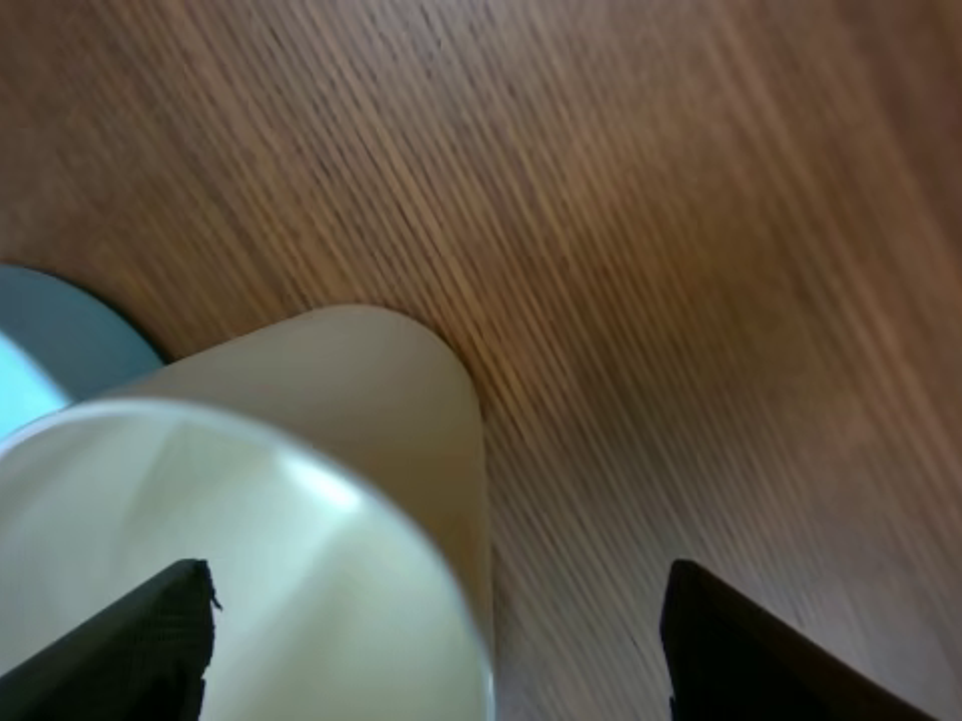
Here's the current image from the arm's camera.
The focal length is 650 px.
What left/right and up/down correction puts the pale yellow plastic cup dead ahead of the jaws? Measure in centimetres. Digits only. Count right and up as positive.
=> (-6.0, 0.2)
Estimate the camera's range to the pale yellow plastic cup. Measure in centimetres. Digits only.
=> 11.3
